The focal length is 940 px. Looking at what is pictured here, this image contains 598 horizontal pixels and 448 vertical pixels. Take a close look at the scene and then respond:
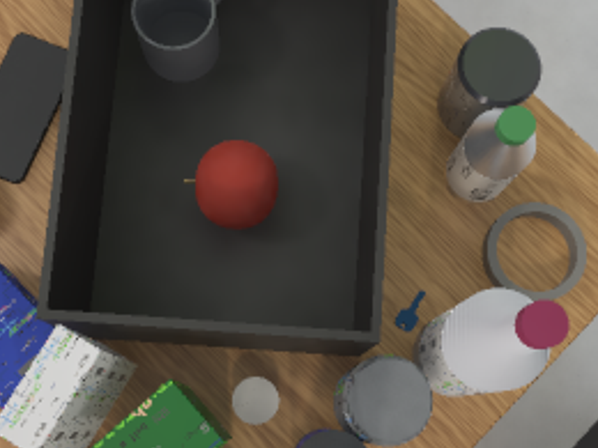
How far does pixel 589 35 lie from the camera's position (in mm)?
1736

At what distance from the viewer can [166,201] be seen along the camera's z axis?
900 millimetres

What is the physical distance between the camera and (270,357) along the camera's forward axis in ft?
2.874

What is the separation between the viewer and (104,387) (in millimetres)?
772

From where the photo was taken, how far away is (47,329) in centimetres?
80.9

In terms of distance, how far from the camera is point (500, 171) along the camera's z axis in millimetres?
796

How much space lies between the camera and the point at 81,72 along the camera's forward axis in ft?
2.537

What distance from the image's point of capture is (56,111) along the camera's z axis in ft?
2.998

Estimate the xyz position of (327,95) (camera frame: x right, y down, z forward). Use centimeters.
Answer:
(2.8, -12.6, 92.7)

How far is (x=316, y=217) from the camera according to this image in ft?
2.958
